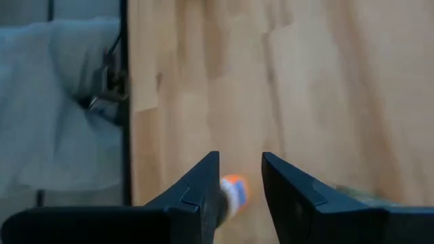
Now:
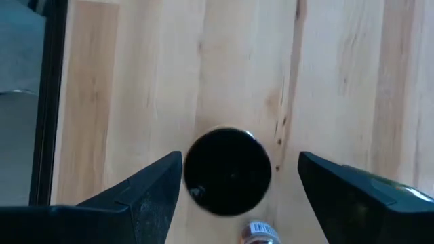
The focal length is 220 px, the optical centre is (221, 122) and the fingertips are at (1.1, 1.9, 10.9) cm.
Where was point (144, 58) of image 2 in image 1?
[176, 137]
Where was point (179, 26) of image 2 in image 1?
[193, 111]
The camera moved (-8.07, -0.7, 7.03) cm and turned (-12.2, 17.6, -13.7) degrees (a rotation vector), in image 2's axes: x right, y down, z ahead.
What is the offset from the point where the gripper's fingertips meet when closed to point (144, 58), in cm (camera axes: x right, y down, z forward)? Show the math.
In image 1: (176, 137)
Lens distortion: small
With the camera's turn undone = (176, 137) rotated by (12.2, -17.6, 13.7) degrees = (101, 67)
Disparity in x = 101 - 144 = -43 px
Pixels from centre = 101 - 221 = -120 px
Depth = (focal length * move right - pixels from centre * move ahead) / disparity = (220 * (-8.07) - (-120) * 7.03) / (-43) = (-1775.4 - (-843.6)) / (-43) = -931.8 / (-43) = 21.7 cm
Right of the camera = (x - centre x) * depth / focal length = (144 - 221) * 21.7 / 220 = -7.6 cm
Down from the camera = (y - centre y) * depth / focal length = (58 - 122) * 21.7 / 220 = -6.3 cm
From the fingertips = (right, down, depth) - fingertips = (-7.6, -6.3, 21.7) - (1.1, 1.9, 10.9) = (-8.7, -8.2, 10.8) cm
Would the fingertips close on that exact spot? no
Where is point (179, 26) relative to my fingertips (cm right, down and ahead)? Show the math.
In image 1: (193, 111)
Lens distortion: small
With the camera's turn undone = (193, 111) rotated by (12.2, -17.6, 13.7) degrees = (127, 43)
Disparity in x = 127 - 179 = -52 px
Pixels from centre = 127 - 221 = -94 px
Depth = (focal length * move right - pixels from centre * move ahead) / disparity = (220 * (-8.07) - (-94) * 7.03) / (-52) = (-1775.4 - (-660.82)) / (-52) = -1114.58 / (-52) = 21.4 cm
Right of the camera = (x - centre x) * depth / focal length = (179 - 221) * 21.4 / 220 = -4.1 cm
Down from the camera = (y - centre y) * depth / focal length = (26 - 122) * 21.4 / 220 = -9.3 cm
From the fingertips = (right, down, depth) - fingertips = (-4.1, -9.3, 21.4) - (1.1, 1.9, 10.9) = (-5.2, -11.2, 10.5) cm
Would the fingertips close on that exact spot? no
